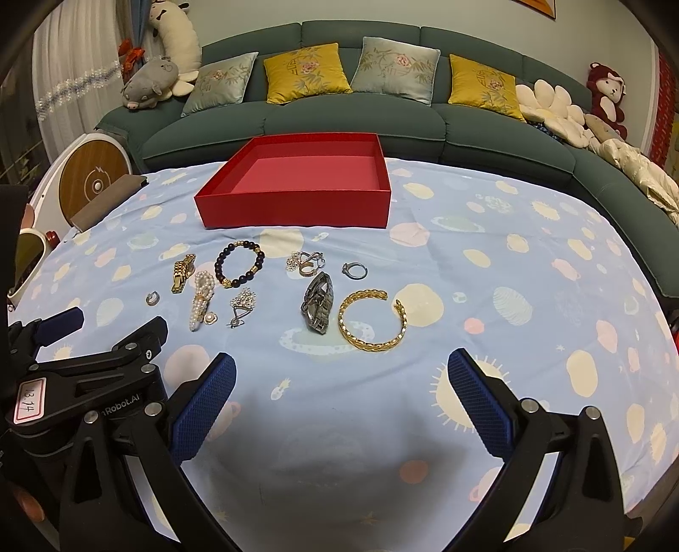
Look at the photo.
<question>How much distance lies between the surface at (229, 426) and the surface at (223, 377), point to point in cm? Round it.</question>
<answer>9 centimetres</answer>
<question>The surface at (174, 96) vs the surface at (223, 377): is the first one nearer the camera? Return a boolean.</question>
<answer>false</answer>
<question>How much distance separates the camera from the surface at (478, 302) in cm? Round it.</question>
<answer>22 centimetres</answer>
<question>Give me the depth of the surface at (229, 426). Answer in cm. Round it.</question>
<answer>15 centimetres</answer>
<question>Which is nearer to the camera, would you say: the surface at (472, 303) or the surface at (296, 414)?</question>
<answer>the surface at (296, 414)</answer>
<question>Let me know the depth of the surface at (244, 265). Answer in cm. Round it.</question>
<answer>27 centimetres</answer>
